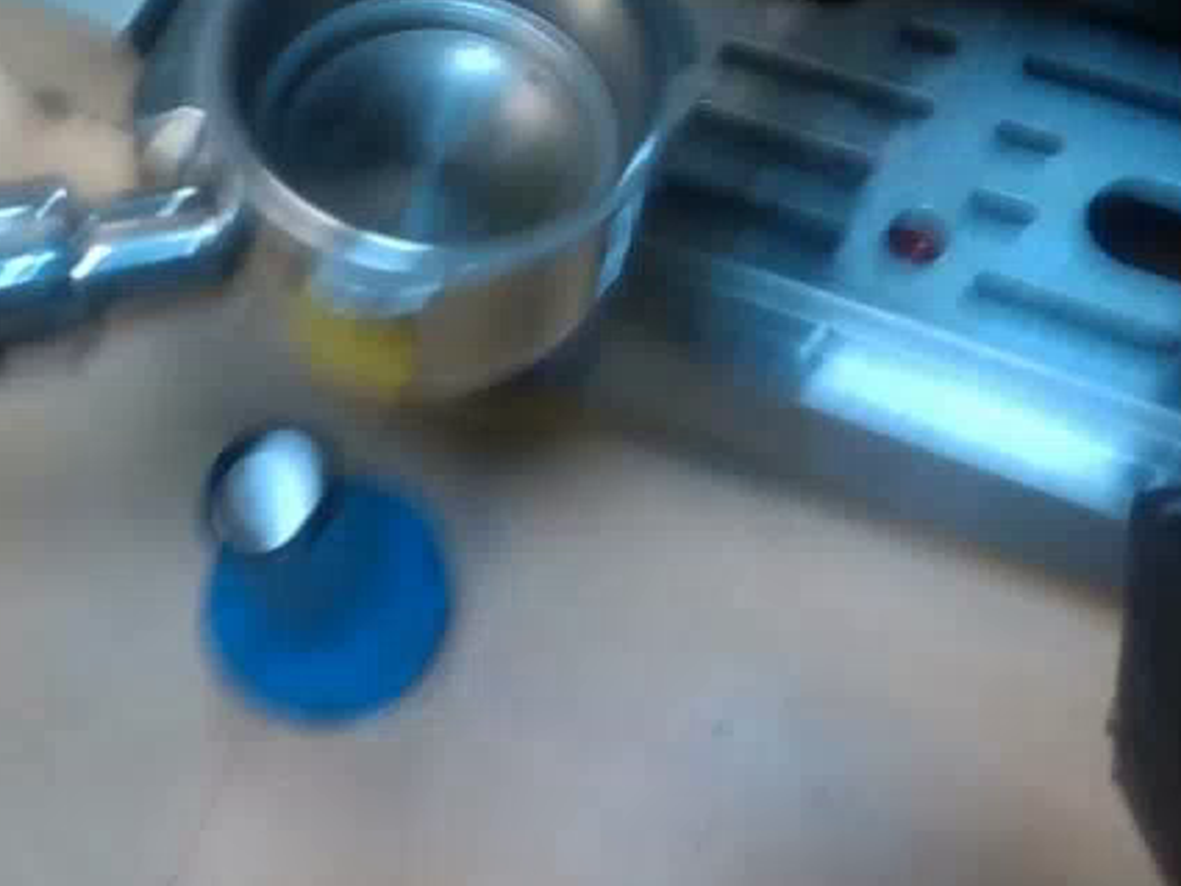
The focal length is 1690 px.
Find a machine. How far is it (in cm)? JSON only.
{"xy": [946, 143], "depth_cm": 32.4}
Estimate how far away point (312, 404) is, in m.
0.38
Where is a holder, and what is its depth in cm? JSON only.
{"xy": [440, 143], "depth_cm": 23.3}
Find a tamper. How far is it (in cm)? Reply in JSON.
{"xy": [329, 592], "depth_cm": 31.2}
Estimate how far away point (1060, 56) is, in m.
0.33
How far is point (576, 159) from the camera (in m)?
0.23
